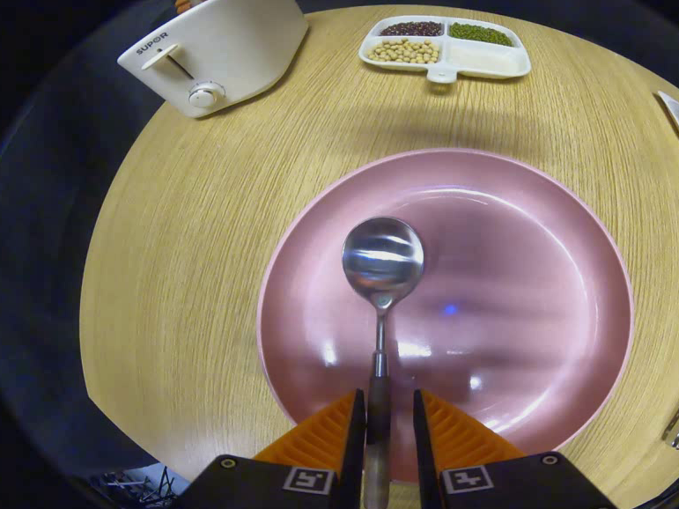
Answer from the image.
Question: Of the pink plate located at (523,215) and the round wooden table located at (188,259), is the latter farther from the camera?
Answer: Yes.

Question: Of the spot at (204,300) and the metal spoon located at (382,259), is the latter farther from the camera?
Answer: No.

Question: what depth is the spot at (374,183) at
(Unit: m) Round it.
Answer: 0.17 metres.

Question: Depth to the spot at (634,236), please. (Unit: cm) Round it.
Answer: 13 centimetres.

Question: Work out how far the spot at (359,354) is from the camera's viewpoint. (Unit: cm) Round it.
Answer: 16 centimetres.

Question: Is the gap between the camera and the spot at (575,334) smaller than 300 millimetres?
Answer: Yes.

